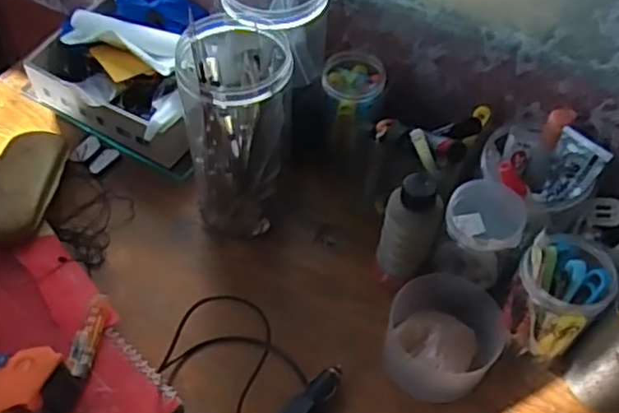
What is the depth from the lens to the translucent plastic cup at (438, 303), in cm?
57.8
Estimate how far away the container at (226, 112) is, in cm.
62.7
